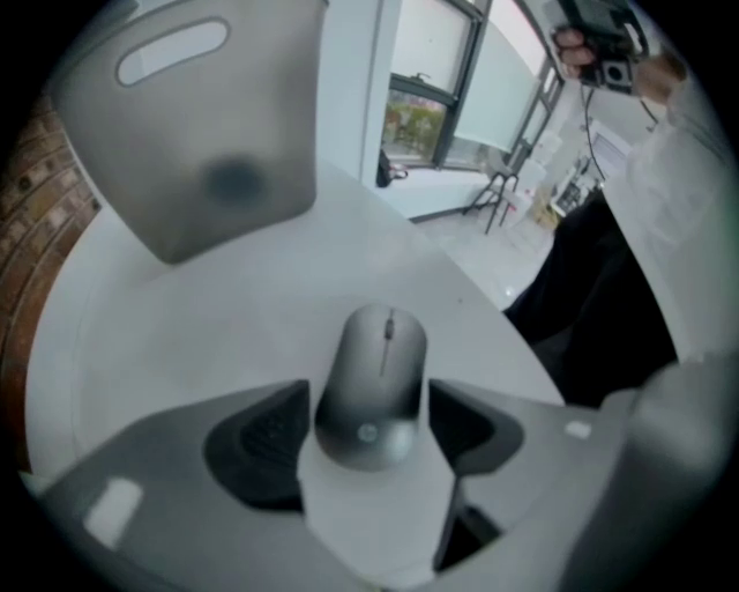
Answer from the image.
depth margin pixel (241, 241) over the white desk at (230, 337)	5.1 centimeters
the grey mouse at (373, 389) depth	8.5 centimeters
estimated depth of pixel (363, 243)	18.1 centimeters
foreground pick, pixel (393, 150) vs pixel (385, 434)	pixel (385, 434)
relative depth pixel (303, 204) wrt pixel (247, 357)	7.8 centimeters
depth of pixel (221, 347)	10.7 centimeters
